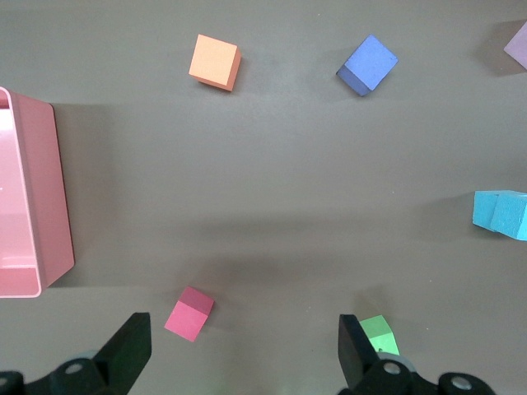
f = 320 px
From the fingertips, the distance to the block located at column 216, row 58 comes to 42.1 cm.
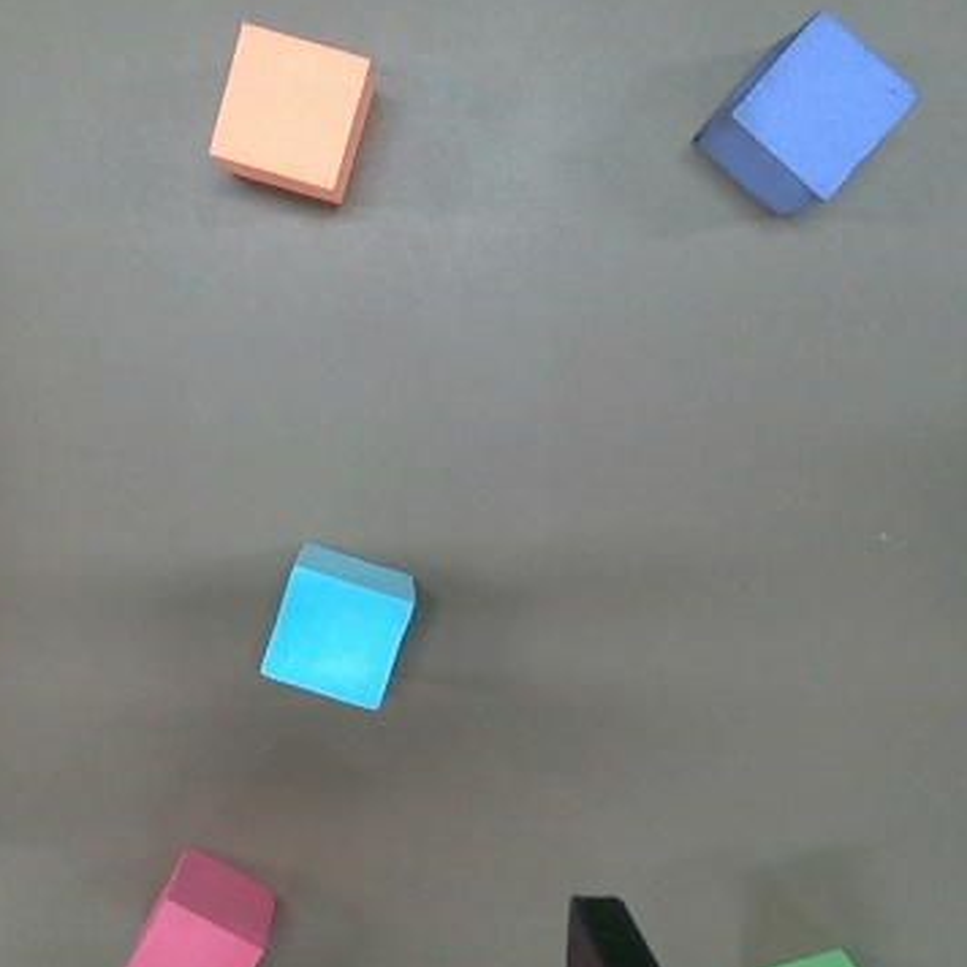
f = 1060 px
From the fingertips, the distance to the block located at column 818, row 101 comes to 44.7 cm.
